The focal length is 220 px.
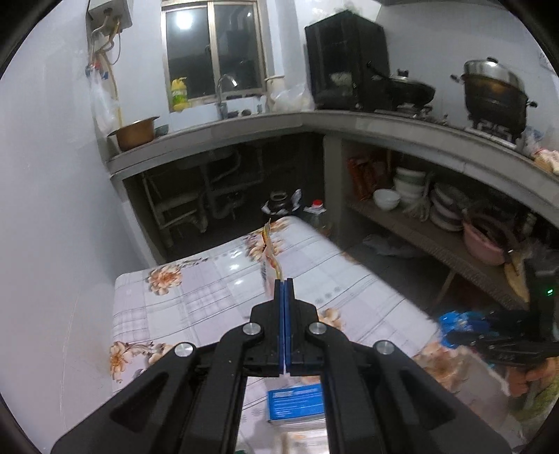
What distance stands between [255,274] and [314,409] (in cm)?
32.5

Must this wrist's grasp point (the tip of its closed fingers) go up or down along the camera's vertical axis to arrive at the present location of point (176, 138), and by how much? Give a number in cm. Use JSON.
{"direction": "up", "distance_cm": 43.0}

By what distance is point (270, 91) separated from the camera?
119.7 cm

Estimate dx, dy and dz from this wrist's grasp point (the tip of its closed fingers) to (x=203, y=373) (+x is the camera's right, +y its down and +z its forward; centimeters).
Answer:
(-2.6, 1.4, -7.0)

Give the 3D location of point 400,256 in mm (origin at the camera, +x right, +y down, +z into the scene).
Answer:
(694, 123, 1084)

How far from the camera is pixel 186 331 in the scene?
0.356 m

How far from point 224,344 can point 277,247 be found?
0.491m

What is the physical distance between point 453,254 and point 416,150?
387mm

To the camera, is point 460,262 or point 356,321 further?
point 460,262

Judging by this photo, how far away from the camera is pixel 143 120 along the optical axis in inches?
27.87

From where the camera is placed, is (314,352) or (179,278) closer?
(314,352)

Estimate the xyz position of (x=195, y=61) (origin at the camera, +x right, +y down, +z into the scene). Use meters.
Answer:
(-0.589, -1.215, 1.046)

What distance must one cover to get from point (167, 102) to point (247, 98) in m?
0.555

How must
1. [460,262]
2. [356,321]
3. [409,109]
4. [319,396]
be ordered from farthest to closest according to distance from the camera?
1. [409,109]
2. [460,262]
3. [356,321]
4. [319,396]

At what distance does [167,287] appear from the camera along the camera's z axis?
1.512 feet

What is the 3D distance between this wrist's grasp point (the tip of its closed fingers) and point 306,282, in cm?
32.6

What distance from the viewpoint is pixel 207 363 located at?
0.210ft

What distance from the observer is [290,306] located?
3.62 inches

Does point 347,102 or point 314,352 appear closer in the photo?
point 314,352

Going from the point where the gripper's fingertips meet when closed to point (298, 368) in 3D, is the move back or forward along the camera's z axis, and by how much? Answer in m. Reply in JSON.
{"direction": "back", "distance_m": 0.066}

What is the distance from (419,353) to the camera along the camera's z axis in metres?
0.260

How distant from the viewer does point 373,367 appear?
0.195 feet

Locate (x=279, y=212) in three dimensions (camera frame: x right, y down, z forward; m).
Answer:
(0.002, -0.121, 1.154)

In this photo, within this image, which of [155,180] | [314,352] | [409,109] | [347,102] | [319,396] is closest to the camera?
[314,352]

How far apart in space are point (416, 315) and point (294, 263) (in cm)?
29.8

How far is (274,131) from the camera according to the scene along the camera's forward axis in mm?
937

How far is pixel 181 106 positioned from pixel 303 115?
793mm
